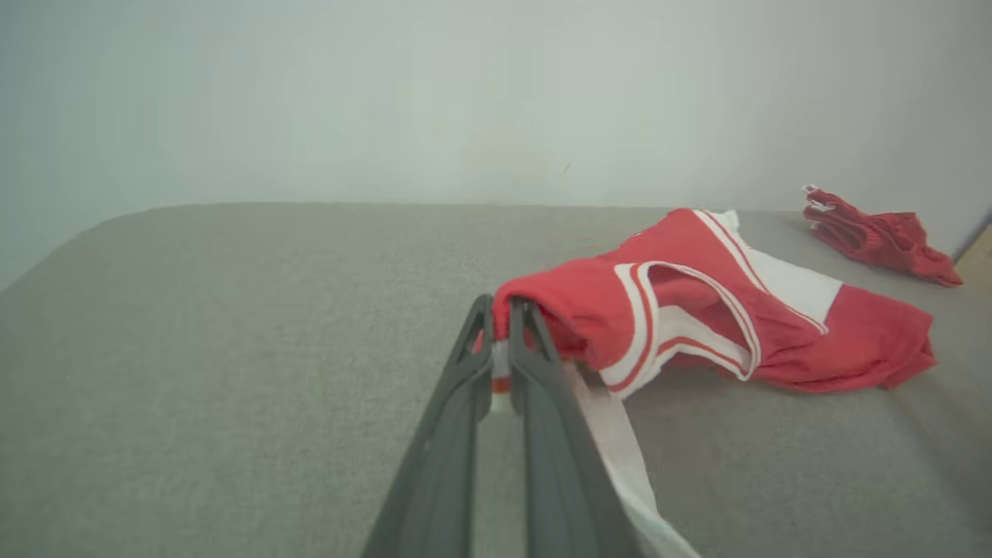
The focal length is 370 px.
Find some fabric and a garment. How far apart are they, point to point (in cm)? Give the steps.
Fabric: pixel (880, 239), depth ≈ 41.2 cm
Garment: pixel (804, 347), depth ≈ 25.7 cm
Offset across the image ≈ 24.8 cm
Depth offset = 41.2 - 25.7 = 15.5 cm
Straight-line distance = √(offset across the image² + depth offset²) = √(24.8² + 15.5²) = 29.2 cm
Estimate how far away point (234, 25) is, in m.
0.430
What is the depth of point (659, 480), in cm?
20.2
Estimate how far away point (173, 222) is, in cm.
35.8
